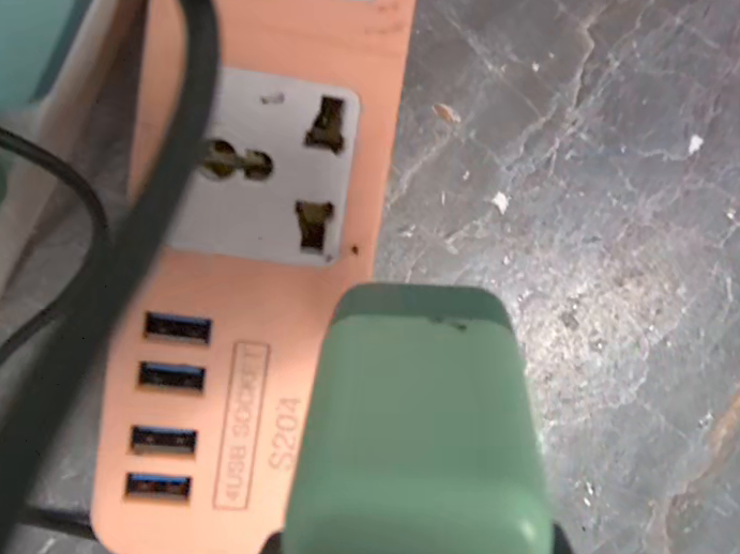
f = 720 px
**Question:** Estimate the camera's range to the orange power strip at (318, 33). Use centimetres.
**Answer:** 13.2 cm.

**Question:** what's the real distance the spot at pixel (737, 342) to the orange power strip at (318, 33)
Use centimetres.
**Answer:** 13.8 cm.

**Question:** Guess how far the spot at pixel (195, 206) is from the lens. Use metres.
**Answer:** 0.138 m.

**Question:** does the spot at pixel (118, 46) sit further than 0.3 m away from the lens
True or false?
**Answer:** False.

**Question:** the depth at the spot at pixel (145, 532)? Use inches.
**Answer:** 6.1 in.

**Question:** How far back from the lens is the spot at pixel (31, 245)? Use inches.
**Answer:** 6.6 in.

